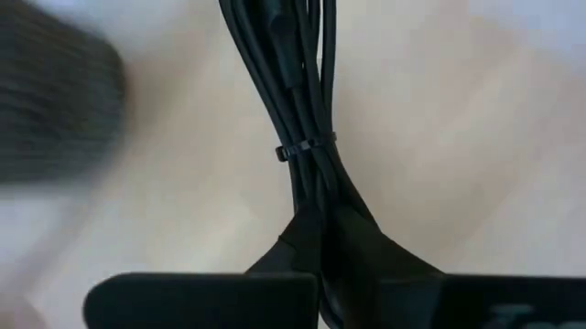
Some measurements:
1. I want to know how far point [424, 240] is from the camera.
Approximately 174 mm
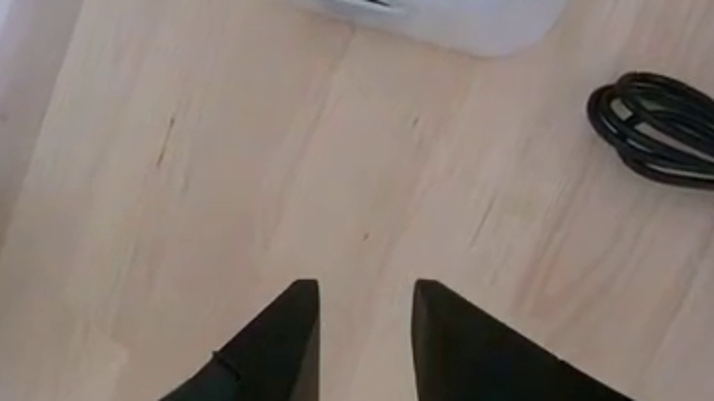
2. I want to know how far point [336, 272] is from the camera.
Approximately 255 mm
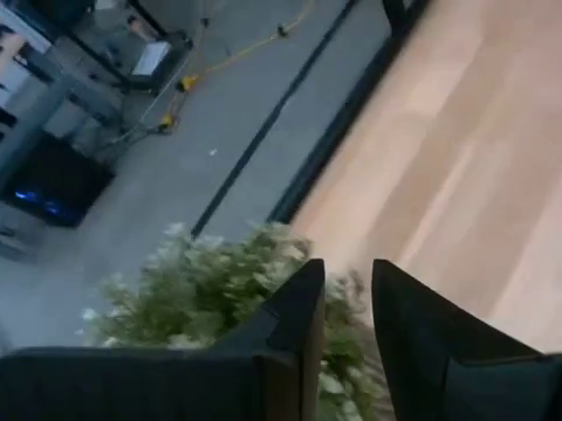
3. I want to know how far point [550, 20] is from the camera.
Approximately 417 mm
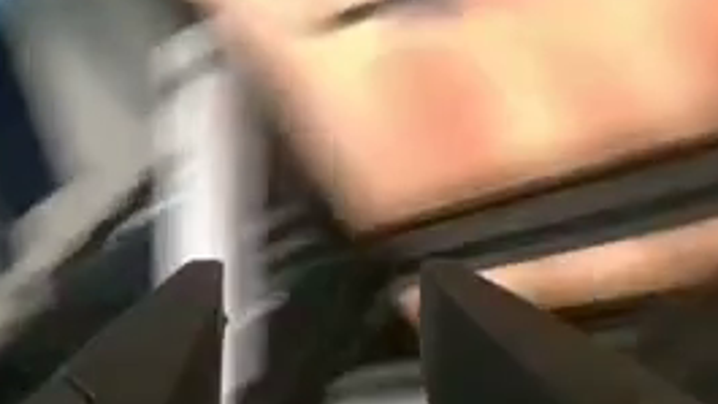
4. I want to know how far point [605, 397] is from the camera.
Approximately 74 mm
